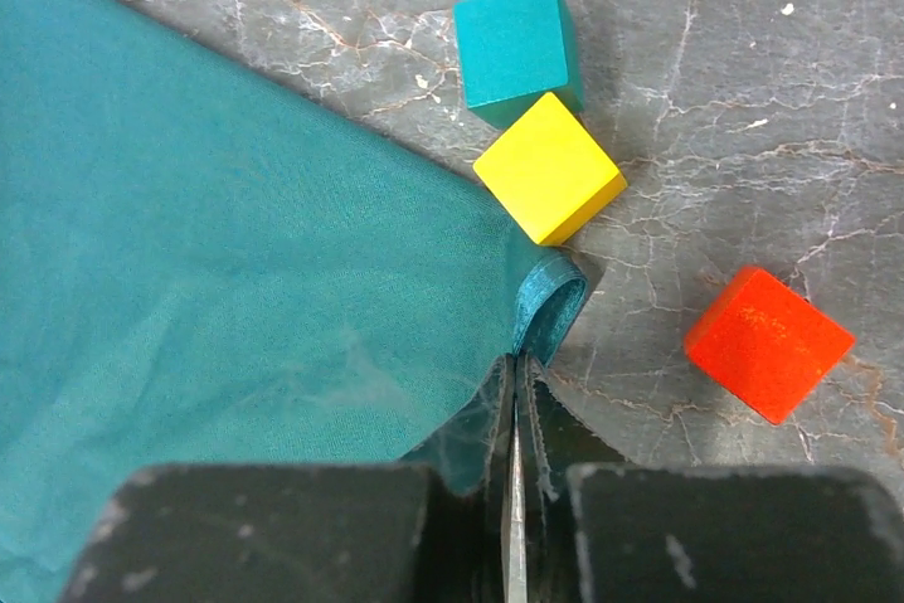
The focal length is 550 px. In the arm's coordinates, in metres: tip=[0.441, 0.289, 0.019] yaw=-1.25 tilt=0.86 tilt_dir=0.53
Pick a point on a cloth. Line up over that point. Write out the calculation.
Cloth: at (267, 288)
Where the gripper would land: (521, 362)
Error right in the picture ≈ -0.084 m
Error up in the picture ≈ 0.020 m
Picture right, in the arm's axes = (cos(yaw), sin(yaw)) = (cos(-1.25), sin(-1.25)) = (0.315, -0.949)
Picture up, in the arm's axes = (-sin(yaw), cos(yaw)) = (0.949, 0.315)
Move = error right * picture right + error up * picture up = -0.084 * (0.315, -0.949) + 0.020 * (0.949, 0.315) = (-0.007, 0.086) m
New position = tip + move = (0.441, 0.289) + (-0.007, 0.086) = (0.434, 0.375) m
Length of the move = sqrt((-0.007)^2 + 0.086^2) = 0.086 m
Lined up before the move (within 0.02 m)? 0.086 >= 0.02, so no
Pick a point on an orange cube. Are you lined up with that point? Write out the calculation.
Orange cube: at (763, 343)
Where the gripper would land: (521, 362)
Error right in the picture ≈ 0.059 m
Error up in the picture ≈ 0.010 m
Picture right, in the arm's axes = (cos(yaw), sin(yaw)) = (cos(-1.25), sin(-1.25)) = (0.315, -0.949)
Picture up, in the arm's axes = (-sin(yaw), cos(yaw)) = (0.949, 0.315)
Move = error right * picture right + error up * picture up = 0.059 * (0.315, -0.949) + 0.010 * (0.949, 0.315) = (0.028, -0.053) m
New position = tip + move = (0.441, 0.289) + (0.028, -0.053) = (0.469, 0.236) m
Length of the move = sqrt(0.028^2 + (-0.053)^2) = 0.060 m
Lined up (within 0.02 m)? 0.060 >= 0.02, so no
